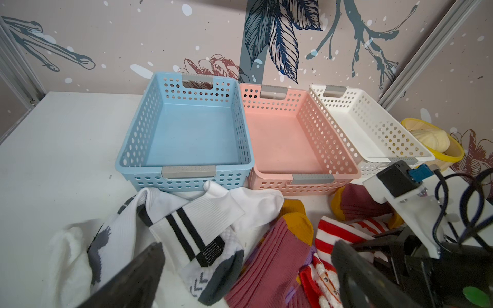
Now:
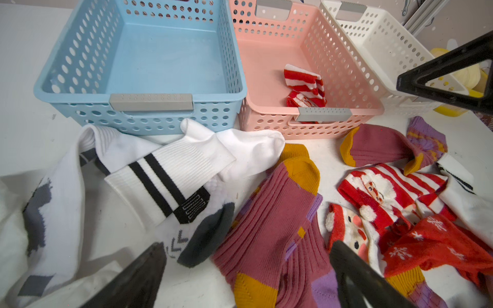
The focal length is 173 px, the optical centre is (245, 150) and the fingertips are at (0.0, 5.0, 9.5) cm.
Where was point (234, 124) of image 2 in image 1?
[244, 184]
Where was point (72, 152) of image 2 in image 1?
[132, 208]
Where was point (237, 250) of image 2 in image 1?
[246, 292]
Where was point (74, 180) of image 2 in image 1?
[131, 229]
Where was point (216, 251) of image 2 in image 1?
[229, 292]
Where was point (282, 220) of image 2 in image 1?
[283, 267]
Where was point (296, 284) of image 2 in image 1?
out of view
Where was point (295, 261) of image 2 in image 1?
[294, 306]
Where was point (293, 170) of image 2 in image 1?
[291, 223]
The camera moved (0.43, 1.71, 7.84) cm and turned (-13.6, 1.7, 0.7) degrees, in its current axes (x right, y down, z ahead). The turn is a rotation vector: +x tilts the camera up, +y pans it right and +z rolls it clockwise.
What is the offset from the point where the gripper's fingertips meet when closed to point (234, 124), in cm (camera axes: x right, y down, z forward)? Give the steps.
In image 1: (244, 184)
Lens distortion: small, but non-square pixels can throw off triangulation
Depth ≈ 28.8 cm
Right of the camera ≈ -1.8 cm
Down from the camera ≈ -4.0 cm
From the fingertips = (right, down, depth) - fingertips = (-1.8, -4.0, 28.8) - (0.0, 5.0, 9.5) = (-1.8, -9.0, 19.3) cm
Between the fingers? no
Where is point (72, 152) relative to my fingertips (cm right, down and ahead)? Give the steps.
In image 1: (132, 208)
Lens distortion: small
Without the rotation = (132, 208) rotated by (13.6, -1.7, -0.7) degrees = (131, 167)
Parallax in x = 131 - 72 = 59 px
Pixels from centre = 131 - 245 = -114 px
Depth = (focal length × move right - pixels from centre × move ahead) / parallax = (173 × 0.43 - (-114) × 7.84) / 59 = (74.39 - (-893.76)) / 59 = 968.15 / 59 = 16.4 cm
Right of the camera = (x - centre x) × depth / focal length = (72 - 245) × 16.4 / 173 = -16.4 cm
Down from the camera = (y - centre y) × depth / focal length = (152 - 150) × 16.4 / 173 = 0.2 cm
From the fingertips = (right, down, depth) - fingertips = (-16.4, 0.2, 16.4) - (0.0, 5.0, 9.5) = (-16.4, -4.8, 6.9) cm
Between the fingers? no
